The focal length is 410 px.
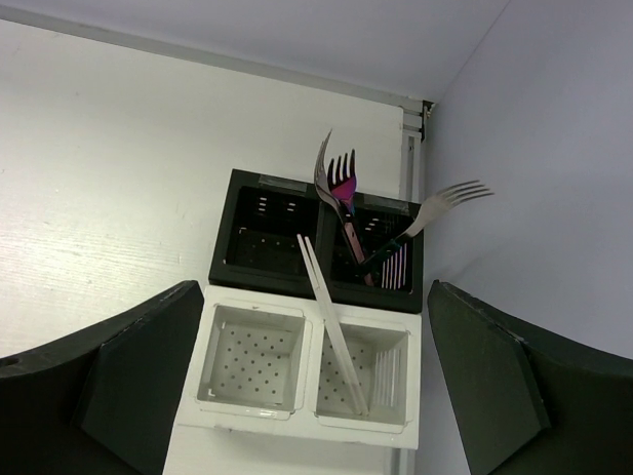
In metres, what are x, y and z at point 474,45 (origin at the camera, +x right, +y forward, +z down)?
(0.205, 0.520, -0.249)

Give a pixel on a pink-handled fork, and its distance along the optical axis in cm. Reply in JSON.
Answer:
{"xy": [352, 237], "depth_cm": 39.3}

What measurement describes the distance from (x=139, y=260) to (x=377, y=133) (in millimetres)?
356

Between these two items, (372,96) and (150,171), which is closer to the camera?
(150,171)

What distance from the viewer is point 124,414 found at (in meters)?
0.09

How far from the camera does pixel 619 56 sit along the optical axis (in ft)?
0.98

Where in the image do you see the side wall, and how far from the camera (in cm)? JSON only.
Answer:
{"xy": [562, 143], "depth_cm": 34.1}

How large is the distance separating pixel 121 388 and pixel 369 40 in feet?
1.78

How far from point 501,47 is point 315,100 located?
0.24 metres

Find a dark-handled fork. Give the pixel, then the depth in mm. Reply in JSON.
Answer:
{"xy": [440, 209], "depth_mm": 363}

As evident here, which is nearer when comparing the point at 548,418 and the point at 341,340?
the point at 548,418

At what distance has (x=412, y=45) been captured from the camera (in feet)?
1.74

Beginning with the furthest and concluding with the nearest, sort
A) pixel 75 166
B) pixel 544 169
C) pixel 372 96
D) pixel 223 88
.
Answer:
pixel 372 96 > pixel 223 88 > pixel 75 166 > pixel 544 169

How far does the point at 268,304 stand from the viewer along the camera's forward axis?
33.5cm

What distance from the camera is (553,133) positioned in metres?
0.35

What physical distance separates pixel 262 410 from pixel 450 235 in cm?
31.8

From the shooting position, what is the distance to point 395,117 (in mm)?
591

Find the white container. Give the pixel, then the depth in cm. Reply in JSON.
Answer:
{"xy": [248, 297], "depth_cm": 33.4}

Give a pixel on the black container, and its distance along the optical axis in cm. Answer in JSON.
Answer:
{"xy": [265, 279], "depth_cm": 34.2}

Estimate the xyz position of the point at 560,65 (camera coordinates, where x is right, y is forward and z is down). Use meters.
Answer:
(0.219, 0.360, -0.155)

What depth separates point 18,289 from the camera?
1.380 feet

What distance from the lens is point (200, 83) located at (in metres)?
0.55
